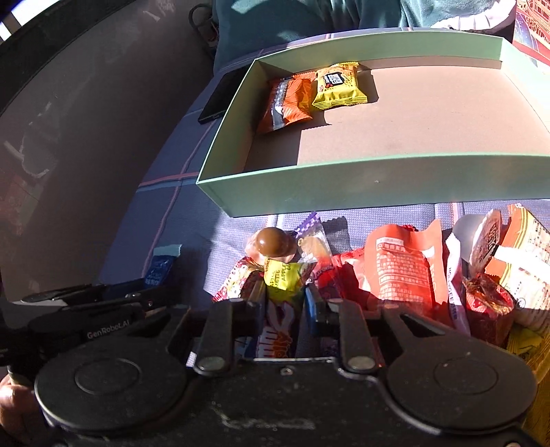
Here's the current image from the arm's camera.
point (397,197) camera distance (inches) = 7
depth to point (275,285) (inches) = 5
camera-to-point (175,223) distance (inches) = 11
